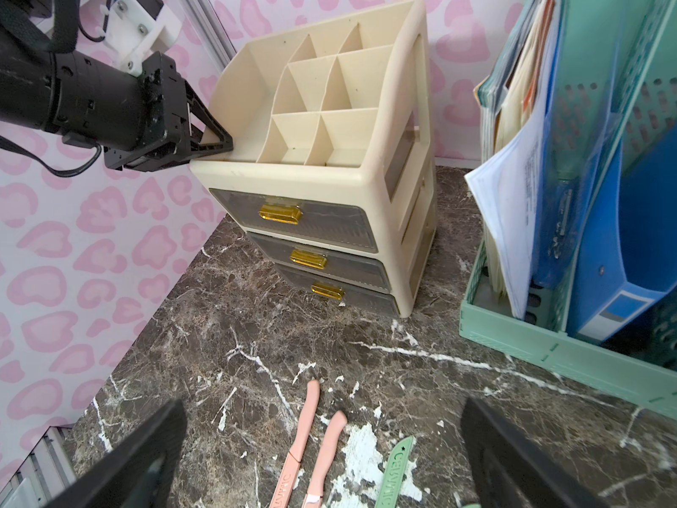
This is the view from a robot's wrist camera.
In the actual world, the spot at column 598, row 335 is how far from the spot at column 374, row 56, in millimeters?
291 millimeters.
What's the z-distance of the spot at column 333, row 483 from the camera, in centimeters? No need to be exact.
33 centimeters.
